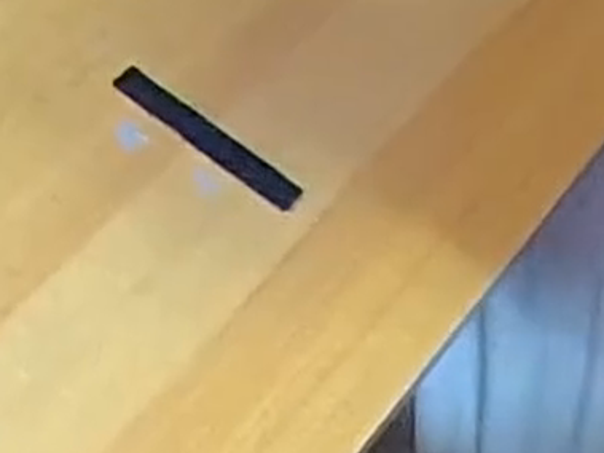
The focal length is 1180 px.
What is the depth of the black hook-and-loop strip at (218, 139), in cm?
36.7
